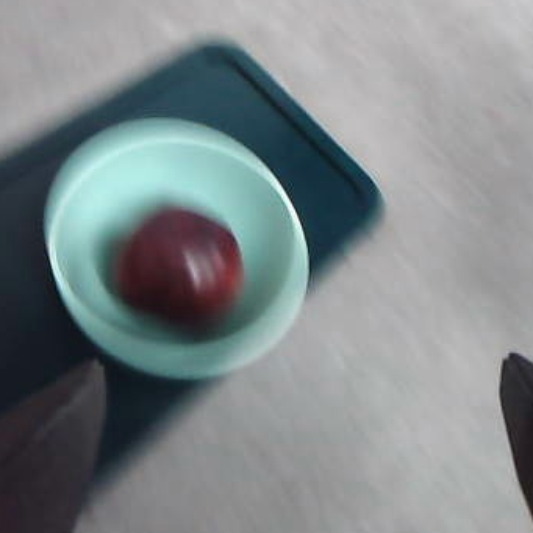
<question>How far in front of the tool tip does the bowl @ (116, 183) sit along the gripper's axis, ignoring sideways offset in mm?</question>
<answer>~241 millimetres</answer>
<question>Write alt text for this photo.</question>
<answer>A round, dark red object sits in a mint-green bowl on a dark teal tray, with gripper fingers at the edges.</answer>
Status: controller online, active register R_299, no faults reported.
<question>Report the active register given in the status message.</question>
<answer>R_299</answer>
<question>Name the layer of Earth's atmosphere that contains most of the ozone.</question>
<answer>The stratosphere</answer>
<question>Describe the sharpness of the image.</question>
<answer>Blurry, with visible motion blur</answer>
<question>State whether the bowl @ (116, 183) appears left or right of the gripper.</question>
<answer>Left</answer>
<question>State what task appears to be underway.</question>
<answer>Possibly picking or placing something with a gripper</answer>
